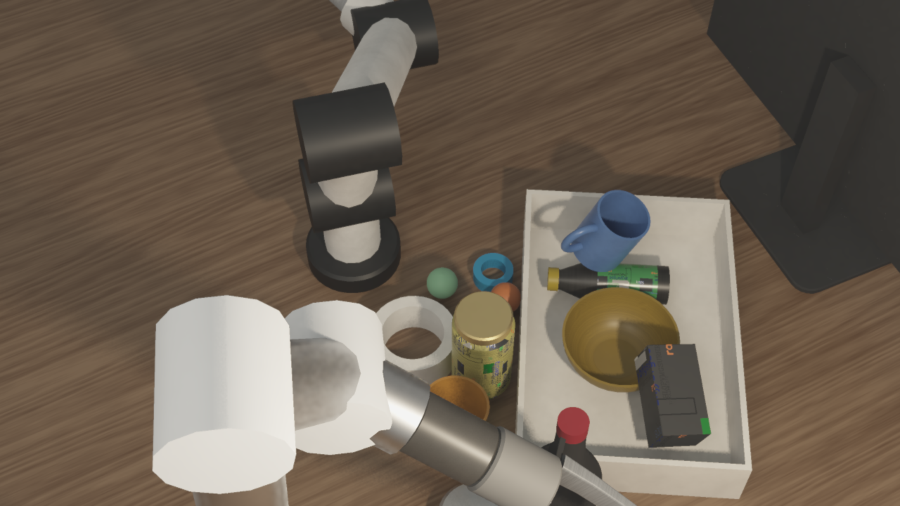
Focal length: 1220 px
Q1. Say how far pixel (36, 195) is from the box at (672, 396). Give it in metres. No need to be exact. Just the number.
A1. 0.9

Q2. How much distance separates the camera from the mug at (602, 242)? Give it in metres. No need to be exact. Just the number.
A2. 1.5

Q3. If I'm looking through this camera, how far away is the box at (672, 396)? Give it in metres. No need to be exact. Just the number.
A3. 1.4

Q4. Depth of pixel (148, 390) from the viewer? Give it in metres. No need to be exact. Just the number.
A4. 1.5

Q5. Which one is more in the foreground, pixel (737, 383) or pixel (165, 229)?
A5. pixel (737, 383)

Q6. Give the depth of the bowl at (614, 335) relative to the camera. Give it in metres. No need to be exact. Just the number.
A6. 1.5

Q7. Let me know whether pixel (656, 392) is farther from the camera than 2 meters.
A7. no

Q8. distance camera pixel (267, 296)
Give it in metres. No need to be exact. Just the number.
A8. 1.6

